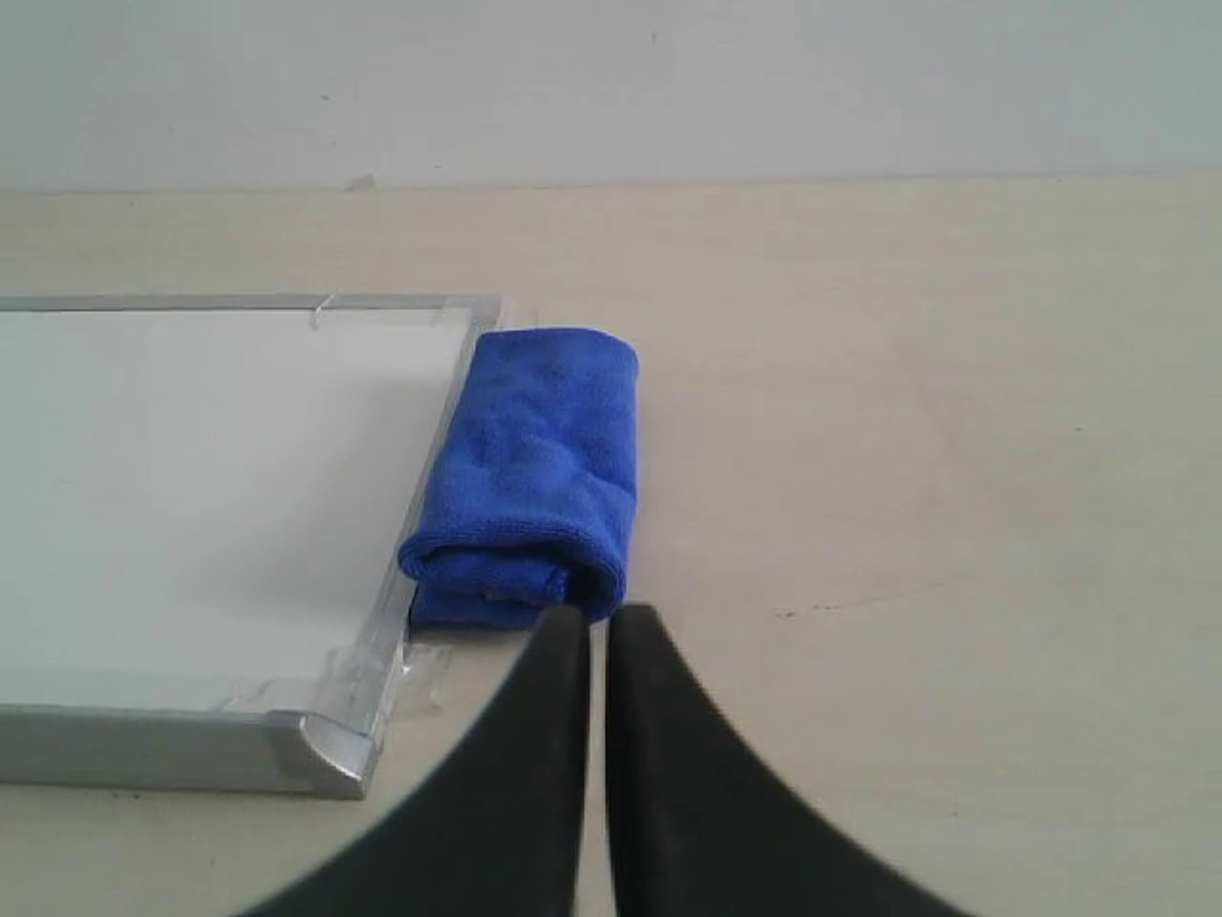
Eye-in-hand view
I'm curious how wide the blue cloth is.
A) 4.6 cm
B) 8.4 cm
=> B
From where this photo was taken, how far away is the whiteboard?
A) 79.9 cm
B) 300.0 cm
C) 154.8 cm
D) 41.2 cm
=> D
What's the depth to the blue cloth?
A) 36.4 cm
B) 53.9 cm
C) 79.9 cm
=> A
